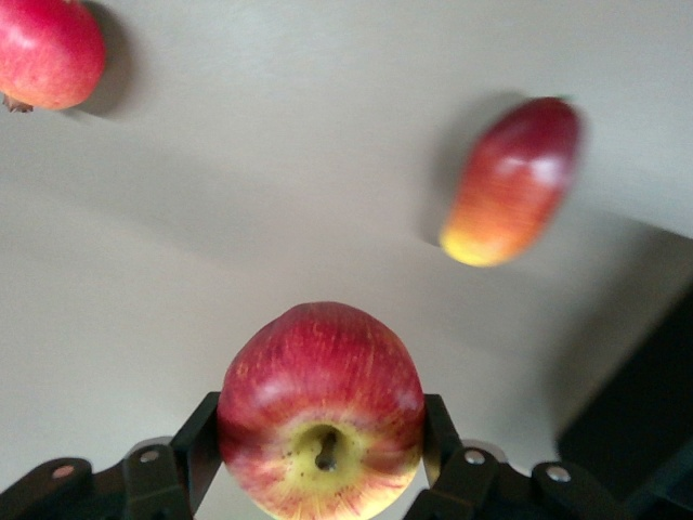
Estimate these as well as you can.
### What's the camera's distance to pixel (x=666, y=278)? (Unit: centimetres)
Approximately 32.8 cm.

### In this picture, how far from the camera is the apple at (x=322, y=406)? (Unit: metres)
Close to 0.125 m.

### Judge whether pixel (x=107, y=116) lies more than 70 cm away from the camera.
no

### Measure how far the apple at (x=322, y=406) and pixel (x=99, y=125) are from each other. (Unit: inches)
Roughly 12.7 in.

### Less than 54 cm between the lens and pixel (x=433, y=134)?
yes

